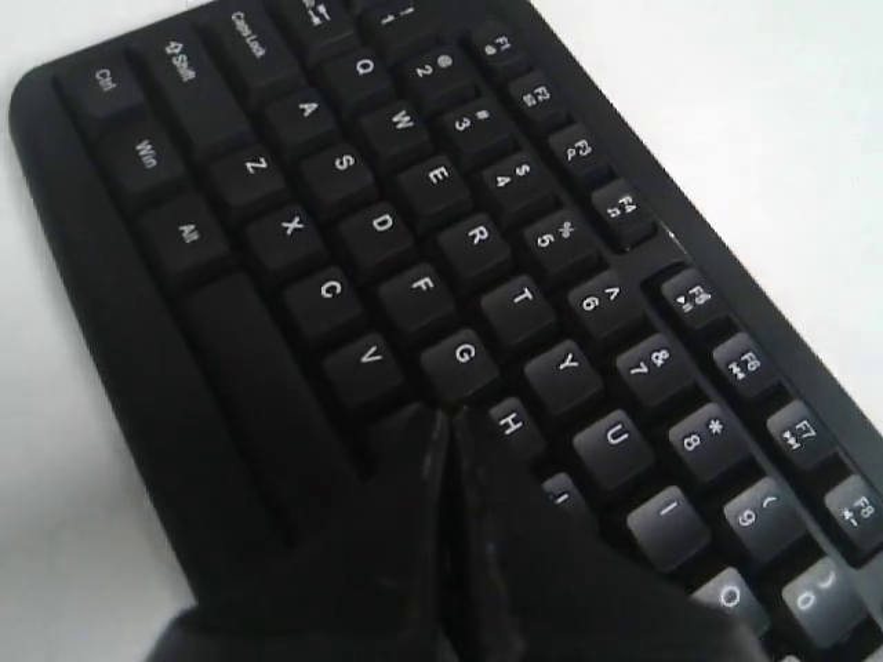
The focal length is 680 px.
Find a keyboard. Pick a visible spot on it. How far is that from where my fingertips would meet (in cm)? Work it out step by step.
Where the fingertips would meet: pixel (449, 495), depth ≈ 12.0 cm
Keyboard: pixel (415, 207), depth ≈ 16.4 cm
Ahead = object depth - fingertip depth = 16.4 - 12.0 = 4.4 cm
Right of the fingertips ≈ -0.8 cm
Down from the fingertips ≈ -5.7 cm
Straight-line distance = sqrt(ahead^2 + right^2 + down^2) = sqrt(4.4^2 + (-0.8)^2 + (-5.7)^2) = 7.2 cm
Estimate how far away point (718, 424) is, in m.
0.150
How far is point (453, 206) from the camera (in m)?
0.166
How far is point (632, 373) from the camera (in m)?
0.153
